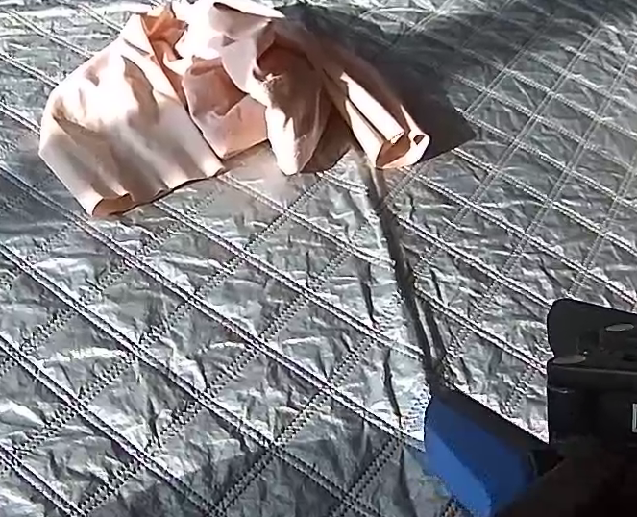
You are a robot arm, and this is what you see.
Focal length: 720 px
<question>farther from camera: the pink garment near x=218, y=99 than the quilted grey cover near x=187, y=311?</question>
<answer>yes</answer>
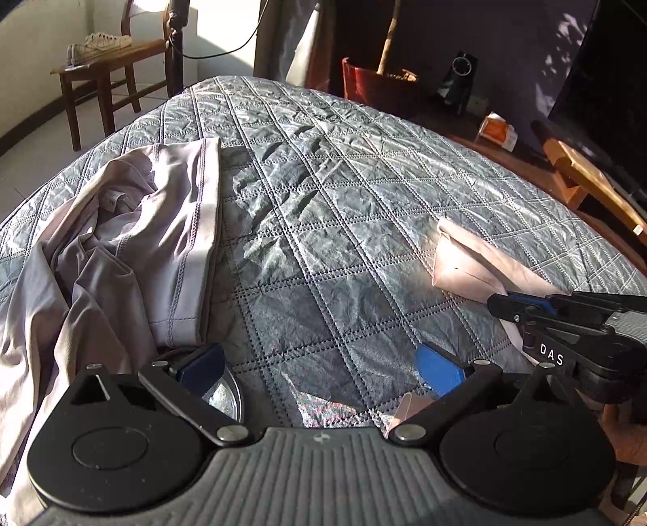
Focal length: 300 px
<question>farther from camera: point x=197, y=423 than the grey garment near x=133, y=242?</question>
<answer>no</answer>
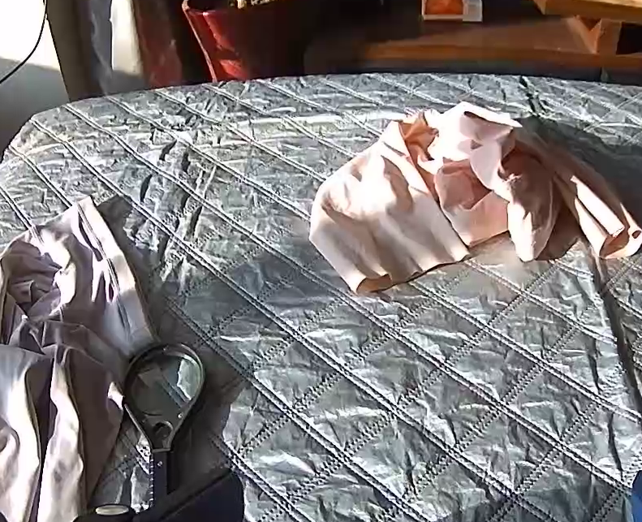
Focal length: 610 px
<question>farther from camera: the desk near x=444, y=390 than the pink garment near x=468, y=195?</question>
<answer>no</answer>
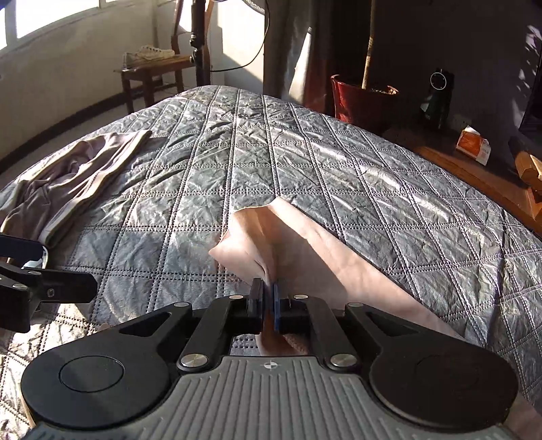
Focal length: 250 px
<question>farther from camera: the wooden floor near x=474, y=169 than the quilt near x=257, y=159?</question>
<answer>yes</answer>
